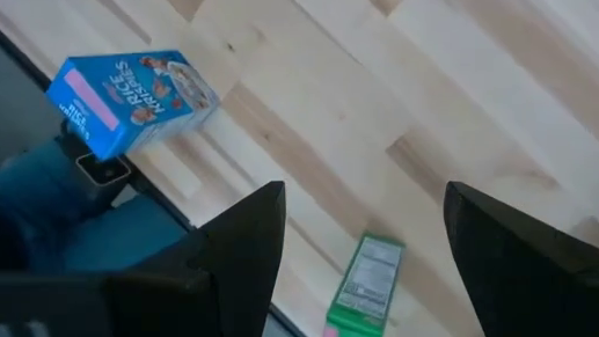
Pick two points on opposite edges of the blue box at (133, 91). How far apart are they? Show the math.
Physical span ≈ 12.2 cm
Edges: (67, 116), (193, 70)
Span in the image = √((193 − 67)² + (116 − 70)²) = 134 px
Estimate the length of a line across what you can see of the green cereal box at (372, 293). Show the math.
Physical span ≈ 4.2 cm
Edges: (340, 285), (391, 298)
Span in the image = √((391 − 340)² + (298 − 285)²) = 53 px
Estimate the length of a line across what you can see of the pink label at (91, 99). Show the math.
Physical span ≈ 5.6 cm
Edges: (67, 71), (115, 127)
Span in the image = √((115 − 67)² + (127 − 71)²) = 74 px
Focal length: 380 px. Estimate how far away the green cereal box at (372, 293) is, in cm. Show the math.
Depth = focal length × physical span / span in the image = 380 × 4.2 / 53 = 30.1 cm
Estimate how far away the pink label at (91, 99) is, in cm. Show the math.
Depth = focal length × physical span / span in the image = 380 × 5.6 / 74 = 28.8 cm
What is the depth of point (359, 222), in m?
0.378
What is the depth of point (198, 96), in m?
0.366
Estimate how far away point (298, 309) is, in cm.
43.4
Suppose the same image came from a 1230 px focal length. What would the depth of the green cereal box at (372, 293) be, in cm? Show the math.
Depth = focal length × physical span / span in the image = 1230 × 4.2 / 53 = 97.5 cm
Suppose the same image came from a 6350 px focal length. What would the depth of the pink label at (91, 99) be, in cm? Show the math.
Depth = focal length × physical span / span in the image = 6350 × 5.6 / 74 = 480.5 cm
